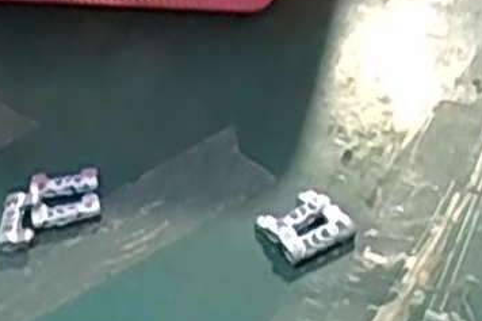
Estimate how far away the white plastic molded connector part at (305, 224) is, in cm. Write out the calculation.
Endpoints: (272, 246), (341, 208)
Real size ≈ 3.2 cm
Size in pixels = sqrt((341 - 272)^2 + (246 - 208)^2) = 79 px
Focal length ≈ 980 px
Distance = focal length * real size / size in pixels = 980 * 3.2 / 79 = 39.7 cm
